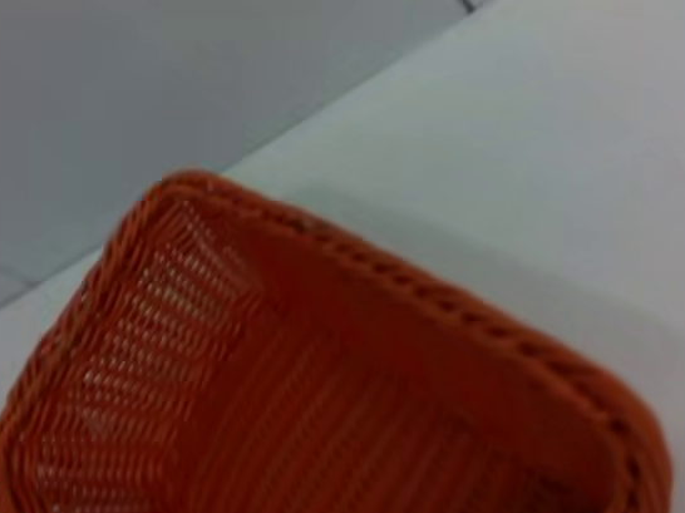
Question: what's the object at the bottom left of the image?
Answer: a reddish-orange woven basket

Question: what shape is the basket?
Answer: It looks rectangular with rounded corners, though part of it is cut off by the frame.

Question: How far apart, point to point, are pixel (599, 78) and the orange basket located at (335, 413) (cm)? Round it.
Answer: 22 cm

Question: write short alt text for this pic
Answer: An empty red-orange woven basket on a white surface, seen from above and slightly blurry.

